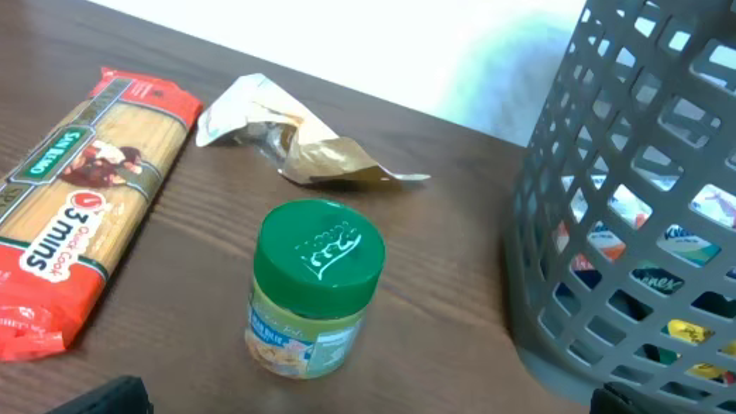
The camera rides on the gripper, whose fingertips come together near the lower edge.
| closer_to_gripper the beige wrapper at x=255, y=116 vs the green-lidded jar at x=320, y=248 | The green-lidded jar |
| sideways move to the long red pasta packet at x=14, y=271 | Left by 0.182 m |
| the long red pasta packet forward separation from the gripper tips along the gripper's axis | 0.132 m |
